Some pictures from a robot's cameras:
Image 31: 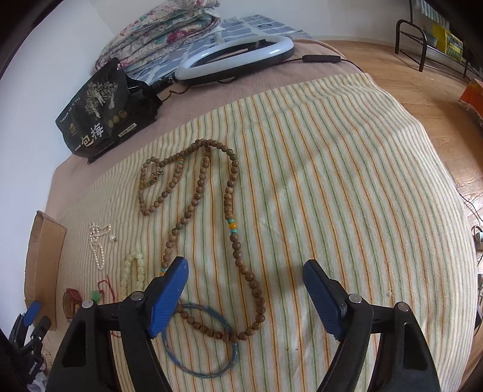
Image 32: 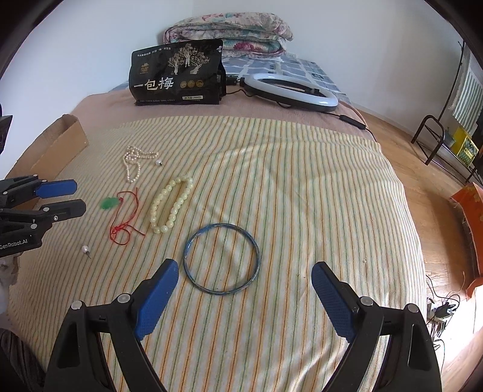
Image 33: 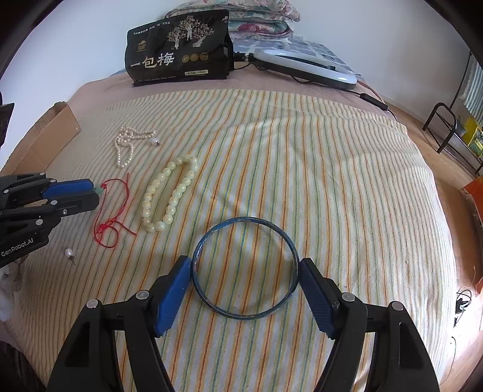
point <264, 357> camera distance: 0.09 metres
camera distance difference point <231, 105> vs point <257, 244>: 0.09 metres
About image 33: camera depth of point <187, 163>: 0.16 metres
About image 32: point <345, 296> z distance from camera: 0.07 metres
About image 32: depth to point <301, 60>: 0.99 metres
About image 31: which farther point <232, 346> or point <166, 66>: point <166, 66>
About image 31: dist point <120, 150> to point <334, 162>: 0.34 metres
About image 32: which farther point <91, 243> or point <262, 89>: point <262, 89>
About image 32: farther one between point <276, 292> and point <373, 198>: point <373, 198>
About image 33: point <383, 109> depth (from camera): 0.27 metres
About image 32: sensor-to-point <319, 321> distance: 0.13 metres
